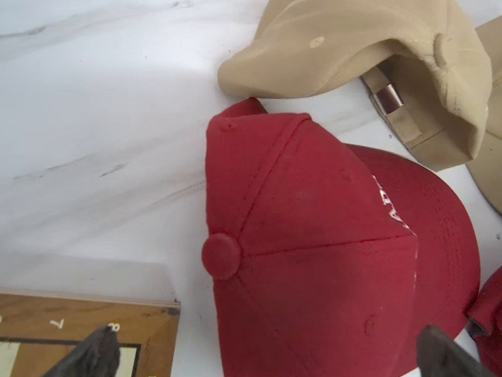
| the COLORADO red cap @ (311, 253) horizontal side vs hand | right |
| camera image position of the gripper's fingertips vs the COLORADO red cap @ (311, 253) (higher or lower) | lower |
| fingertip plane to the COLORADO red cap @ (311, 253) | 3 centimeters |
